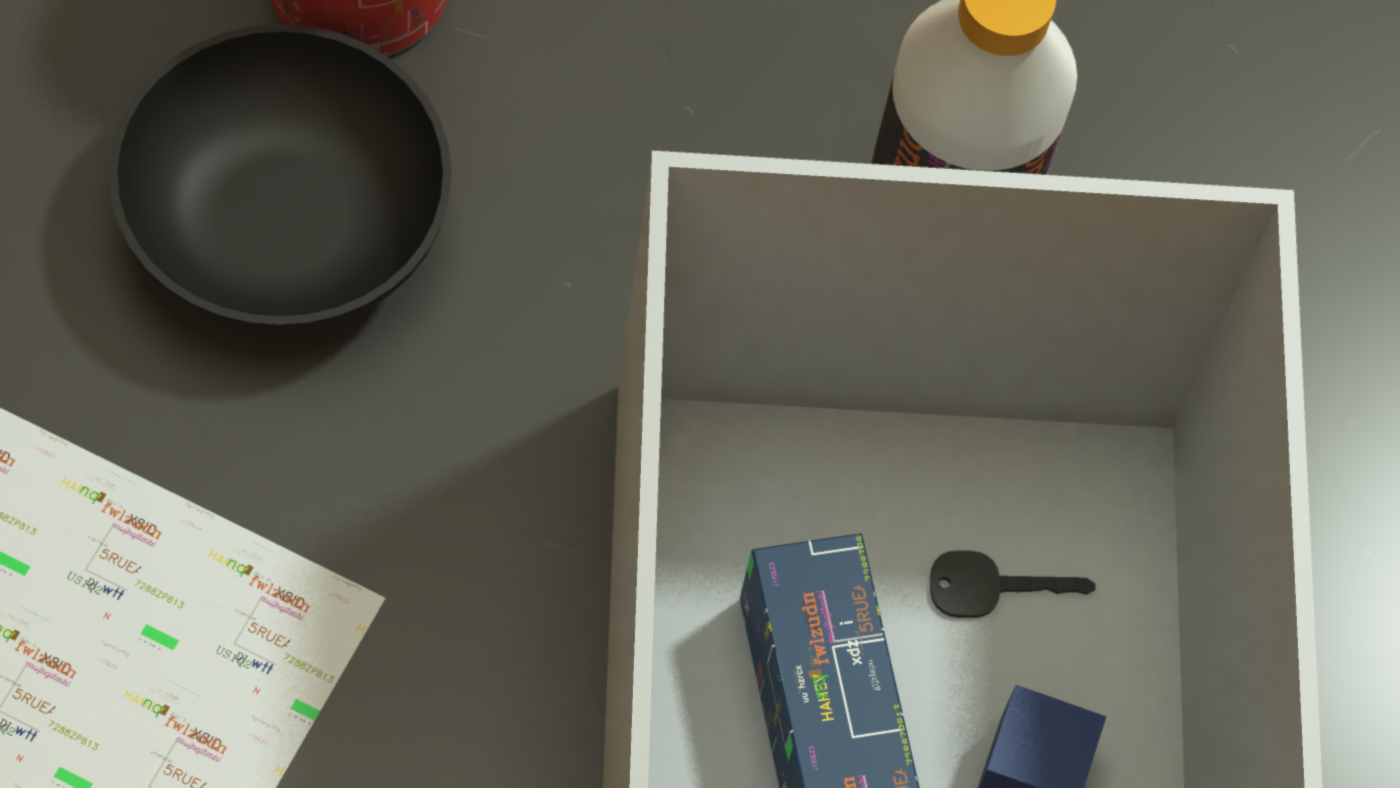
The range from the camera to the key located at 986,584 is 1.28 meters.
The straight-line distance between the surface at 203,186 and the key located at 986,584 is 0.31 meters.
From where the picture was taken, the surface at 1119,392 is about 1.28 meters away.
